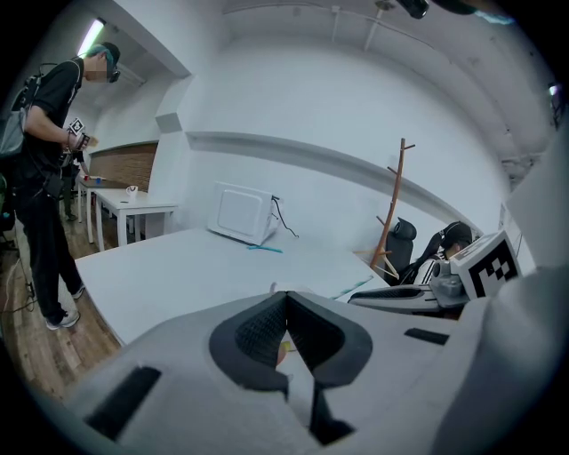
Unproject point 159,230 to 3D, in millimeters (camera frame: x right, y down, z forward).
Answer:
(-1375, 40, 1159)

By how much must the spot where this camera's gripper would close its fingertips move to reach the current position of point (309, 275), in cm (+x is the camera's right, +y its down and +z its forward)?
(8.3, 12.6, 36.0)

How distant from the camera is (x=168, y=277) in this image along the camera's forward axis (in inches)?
9.76

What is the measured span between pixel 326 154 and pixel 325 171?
14.8 centimetres

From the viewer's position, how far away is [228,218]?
0.585 m

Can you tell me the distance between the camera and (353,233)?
1.101 m

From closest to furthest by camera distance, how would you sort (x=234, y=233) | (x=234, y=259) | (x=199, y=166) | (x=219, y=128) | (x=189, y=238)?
(x=234, y=259), (x=189, y=238), (x=234, y=233), (x=219, y=128), (x=199, y=166)

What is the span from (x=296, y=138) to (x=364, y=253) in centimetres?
109.4

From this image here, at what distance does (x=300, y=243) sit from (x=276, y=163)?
722 millimetres

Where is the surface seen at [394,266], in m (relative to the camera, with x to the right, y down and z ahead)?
(0.867, 0.311, 0.871)

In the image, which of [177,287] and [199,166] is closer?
[177,287]

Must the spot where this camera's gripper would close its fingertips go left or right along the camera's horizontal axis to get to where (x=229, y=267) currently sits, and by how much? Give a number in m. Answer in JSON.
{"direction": "left", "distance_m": 0.176}

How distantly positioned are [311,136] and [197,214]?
1289 millimetres

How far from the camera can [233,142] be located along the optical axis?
1.116 m

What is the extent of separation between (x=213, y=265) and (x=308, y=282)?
0.995 ft

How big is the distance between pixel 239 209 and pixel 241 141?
0.927 metres

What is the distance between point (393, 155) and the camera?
2.817 ft

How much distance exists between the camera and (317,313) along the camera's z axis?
72 millimetres

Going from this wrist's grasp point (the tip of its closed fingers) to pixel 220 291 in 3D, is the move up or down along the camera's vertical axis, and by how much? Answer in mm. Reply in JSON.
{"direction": "down", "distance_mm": 96}

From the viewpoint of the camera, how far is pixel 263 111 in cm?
91.5

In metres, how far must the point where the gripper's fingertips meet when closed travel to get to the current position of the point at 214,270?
0.320

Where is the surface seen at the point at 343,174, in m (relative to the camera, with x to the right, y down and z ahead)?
(0.501, -0.449, 1.052)

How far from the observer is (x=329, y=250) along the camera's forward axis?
89.4cm

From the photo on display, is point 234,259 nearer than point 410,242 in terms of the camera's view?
Yes

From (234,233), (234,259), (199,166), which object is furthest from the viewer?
(199,166)

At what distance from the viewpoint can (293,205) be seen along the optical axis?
113.0 centimetres

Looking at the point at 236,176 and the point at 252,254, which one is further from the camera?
the point at 236,176
